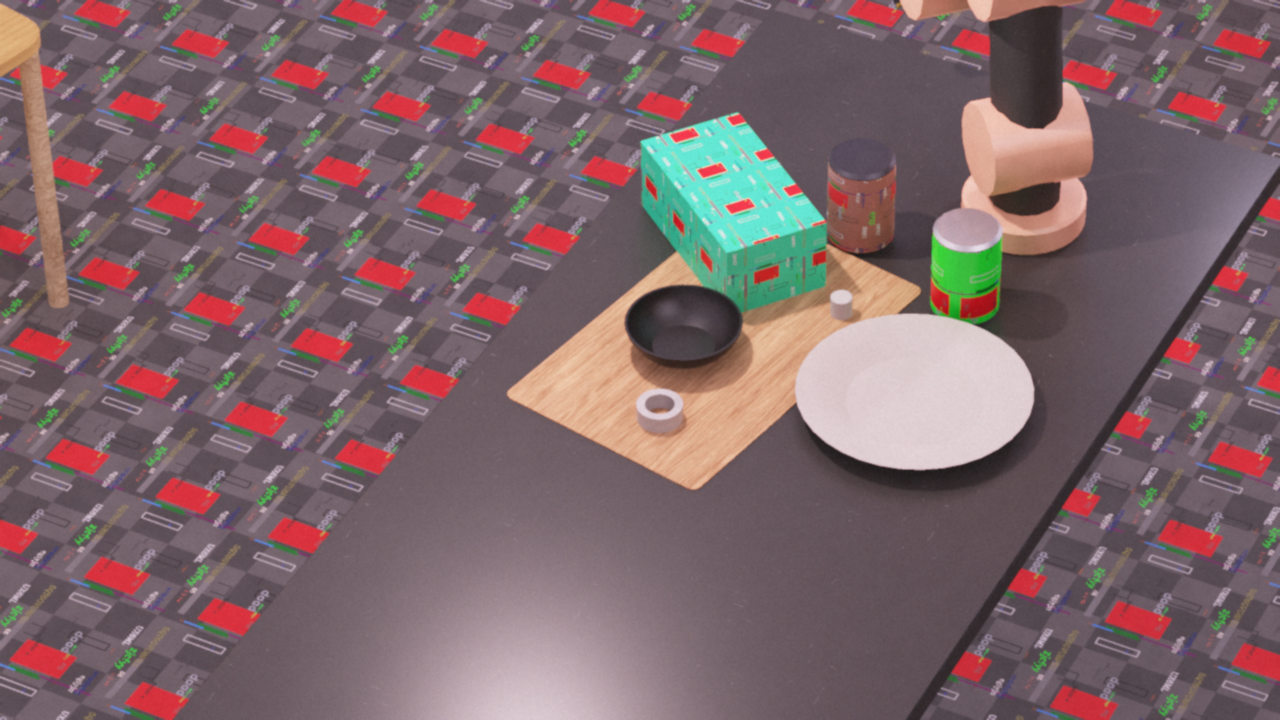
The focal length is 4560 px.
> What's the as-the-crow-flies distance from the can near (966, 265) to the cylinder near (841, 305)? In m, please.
0.15
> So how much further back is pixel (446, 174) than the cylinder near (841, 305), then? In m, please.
1.60
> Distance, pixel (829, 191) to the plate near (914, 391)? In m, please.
0.28
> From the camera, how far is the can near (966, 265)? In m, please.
4.85
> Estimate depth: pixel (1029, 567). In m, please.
5.86
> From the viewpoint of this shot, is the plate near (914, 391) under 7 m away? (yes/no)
Yes
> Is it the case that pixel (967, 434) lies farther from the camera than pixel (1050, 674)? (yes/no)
No
